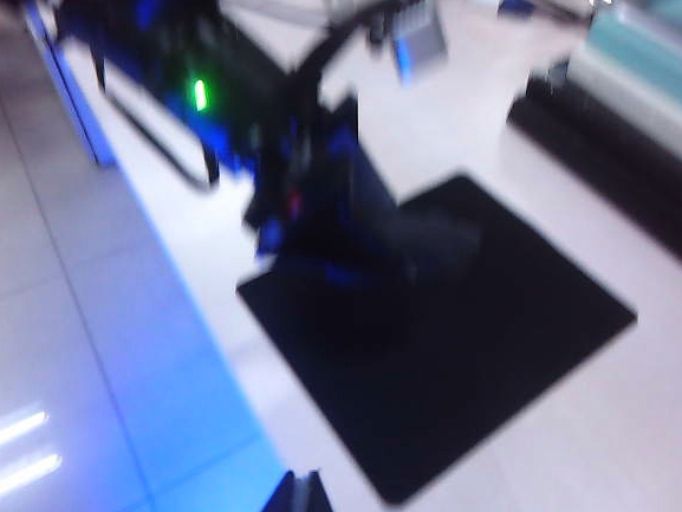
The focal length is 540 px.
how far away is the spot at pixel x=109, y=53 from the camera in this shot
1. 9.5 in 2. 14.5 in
1
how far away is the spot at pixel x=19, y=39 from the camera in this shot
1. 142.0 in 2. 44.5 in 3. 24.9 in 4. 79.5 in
4
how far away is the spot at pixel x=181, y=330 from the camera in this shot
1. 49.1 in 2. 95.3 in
1
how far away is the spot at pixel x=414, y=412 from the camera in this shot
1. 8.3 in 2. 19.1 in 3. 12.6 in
3
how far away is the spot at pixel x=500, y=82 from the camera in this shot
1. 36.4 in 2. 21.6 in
2
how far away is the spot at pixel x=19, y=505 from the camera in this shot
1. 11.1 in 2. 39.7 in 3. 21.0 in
2
